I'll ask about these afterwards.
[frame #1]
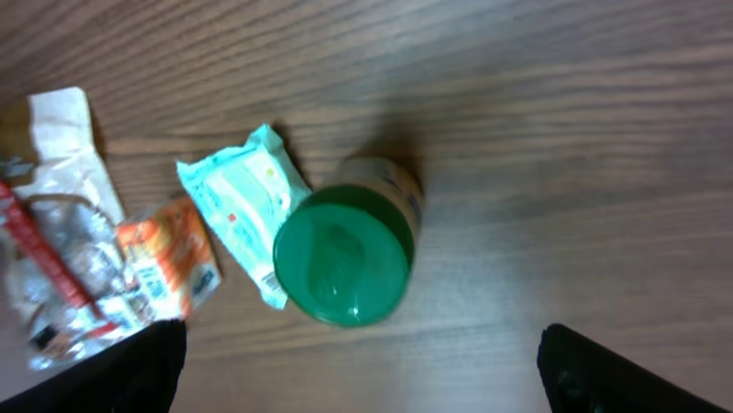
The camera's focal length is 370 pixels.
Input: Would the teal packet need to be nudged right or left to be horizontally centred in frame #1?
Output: right
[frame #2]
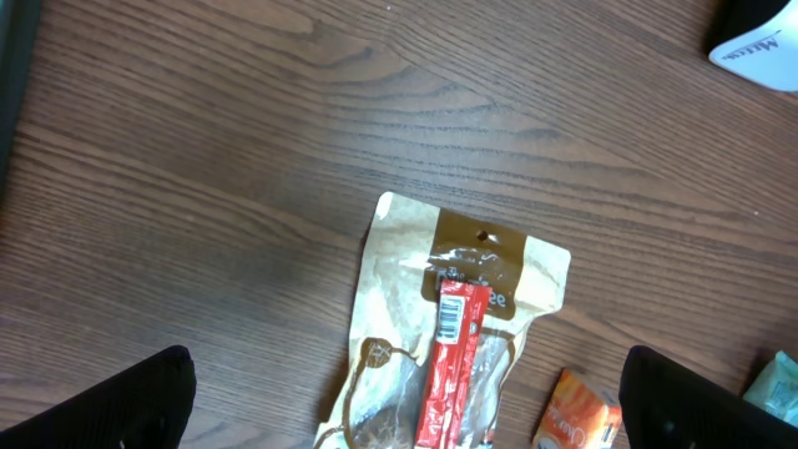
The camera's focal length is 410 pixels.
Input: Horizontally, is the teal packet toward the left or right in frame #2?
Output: right
